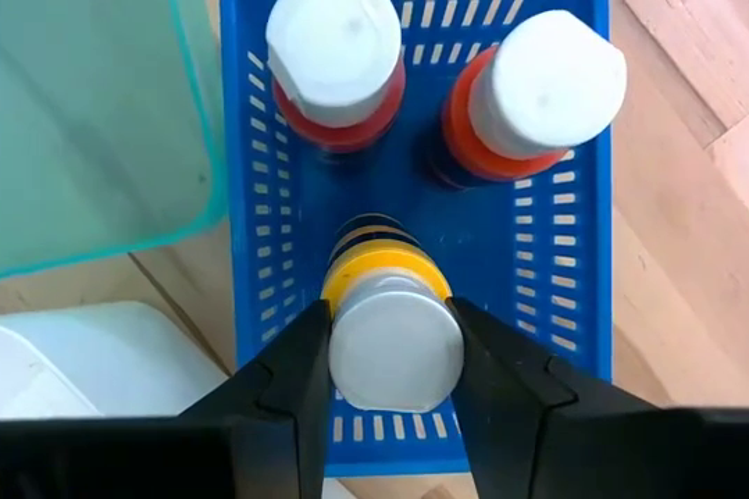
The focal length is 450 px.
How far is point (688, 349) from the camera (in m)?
0.19
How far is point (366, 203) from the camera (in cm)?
19.0
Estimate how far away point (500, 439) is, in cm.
7.9
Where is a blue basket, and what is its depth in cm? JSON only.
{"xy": [513, 236], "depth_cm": 18.9}
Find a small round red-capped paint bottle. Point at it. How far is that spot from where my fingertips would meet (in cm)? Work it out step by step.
Where the fingertips would meet: at (398, 324), depth ≈ 10.9 cm
Small round red-capped paint bottle: at (334, 39), depth ≈ 8.8 cm
Forward = object depth - fingertip depth = 8.8 - 10.9 = -2.1 cm
Right of the fingertips ≈ -1.4 cm
Down from the fingertips ≈ -5.9 cm
Total distance = √(forward² + right² + down²) = √((-2.1)² + (-1.4)² + (-5.9)²) = 6.4 cm
